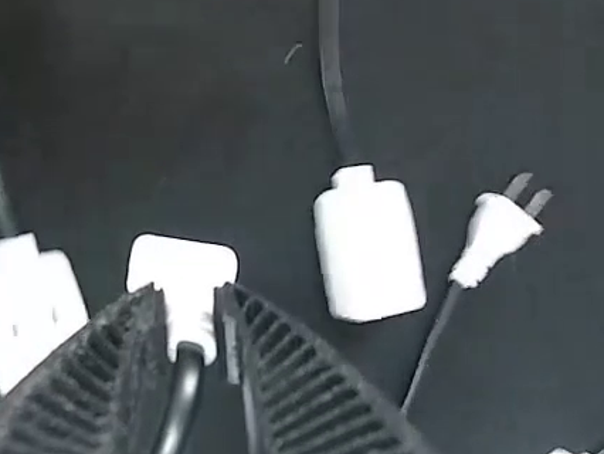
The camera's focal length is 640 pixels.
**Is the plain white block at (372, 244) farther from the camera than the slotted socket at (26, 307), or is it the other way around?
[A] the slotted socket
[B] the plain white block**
B

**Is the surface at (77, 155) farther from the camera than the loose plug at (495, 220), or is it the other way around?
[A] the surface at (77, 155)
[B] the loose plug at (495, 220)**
B

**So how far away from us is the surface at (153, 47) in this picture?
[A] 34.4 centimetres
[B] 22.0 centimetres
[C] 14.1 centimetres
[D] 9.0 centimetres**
B

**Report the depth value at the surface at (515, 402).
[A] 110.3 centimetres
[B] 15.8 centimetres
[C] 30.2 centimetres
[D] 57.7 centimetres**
C

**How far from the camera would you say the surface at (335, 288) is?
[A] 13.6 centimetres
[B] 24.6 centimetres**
B

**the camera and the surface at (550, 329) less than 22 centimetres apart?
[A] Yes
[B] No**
B

